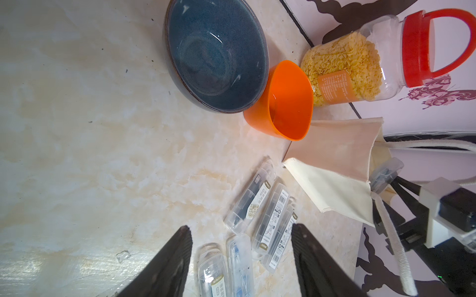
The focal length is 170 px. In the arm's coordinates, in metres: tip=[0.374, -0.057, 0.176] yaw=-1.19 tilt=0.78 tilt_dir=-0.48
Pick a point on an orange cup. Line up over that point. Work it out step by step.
Orange cup: pixel (280, 114)
Going straight down, the gripper lands at: (167, 184)
Error right in the picture ≈ 0.209 m
Error up in the picture ≈ 0.105 m
Picture right, in the arm's axes = (cos(yaw), sin(yaw)) = (cos(-1.19), sin(-1.19)) = (0.372, -0.928)
Picture up, in the arm's axes = (-sin(yaw), cos(yaw)) = (0.928, 0.372)
Move = error right * picture right + error up * picture up = 0.209 * (0.372, -0.928) + 0.105 * (0.928, 0.372) = (0.175, -0.155) m
New position = tip + move = (0.374, -0.057) + (0.175, -0.155) = (0.549, -0.212) m
Distance to move = sqrt(0.175^2 + (-0.155)^2) = 0.234 m
Lined up before moving (within 0.02 m)? 0.234 >= 0.02, so no
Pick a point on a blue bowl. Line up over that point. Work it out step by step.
Blue bowl: pixel (214, 35)
Going straight down, the gripper lands at: (167, 184)
Error right in the picture ≈ 0.057 m
Error up in the picture ≈ 0.196 m
Picture right, in the arm's axes = (cos(yaw), sin(yaw)) = (cos(-1.19), sin(-1.19)) = (0.372, -0.928)
Picture up, in the arm's axes = (-sin(yaw), cos(yaw)) = (0.928, 0.372)
Move = error right * picture right + error up * picture up = 0.057 * (0.372, -0.928) + 0.196 * (0.928, 0.372) = (0.203, 0.020) m
New position = tip + move = (0.374, -0.057) + (0.203, 0.020) = (0.577, -0.037) m
Distance to move = sqrt(0.203^2 + 0.020^2) = 0.204 m
Lined up before moving (within 0.02 m)? 0.204 >= 0.02, so no
